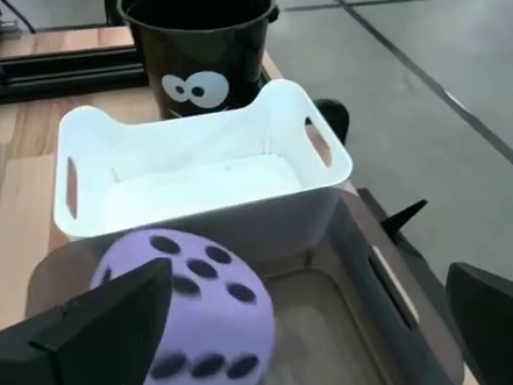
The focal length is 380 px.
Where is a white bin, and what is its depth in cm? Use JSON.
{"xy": [220, 175], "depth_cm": 35.9}
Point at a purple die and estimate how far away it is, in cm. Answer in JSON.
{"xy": [212, 358], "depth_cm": 16.5}
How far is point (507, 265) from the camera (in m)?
1.30
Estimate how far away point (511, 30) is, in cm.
259.9
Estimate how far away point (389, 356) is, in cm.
25.2
